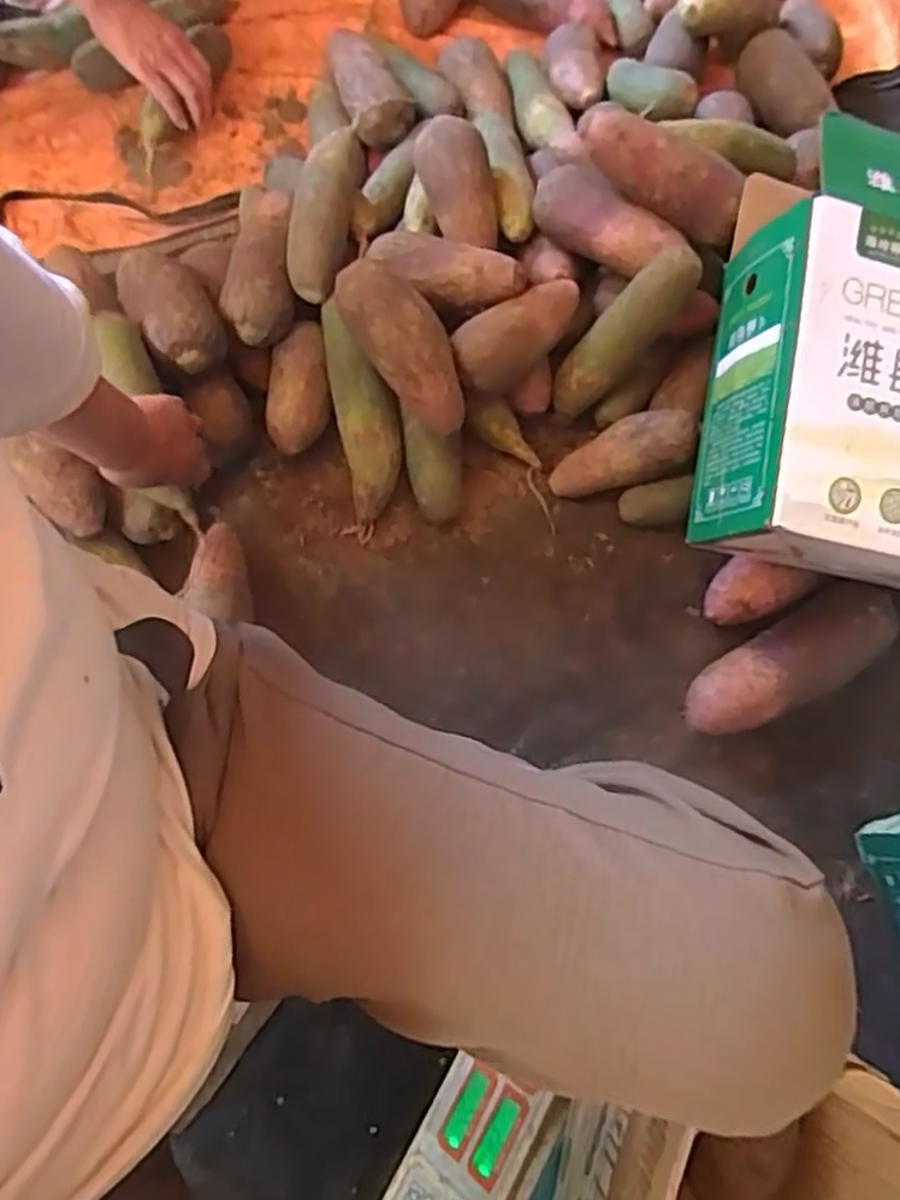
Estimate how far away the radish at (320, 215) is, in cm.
81.0
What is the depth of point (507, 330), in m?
0.778
